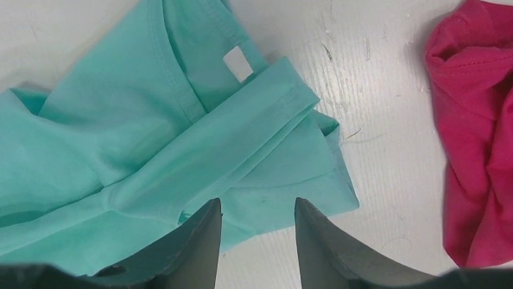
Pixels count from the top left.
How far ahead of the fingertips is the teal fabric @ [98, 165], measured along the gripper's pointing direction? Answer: 88 millimetres
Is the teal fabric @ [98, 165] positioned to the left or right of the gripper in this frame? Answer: left
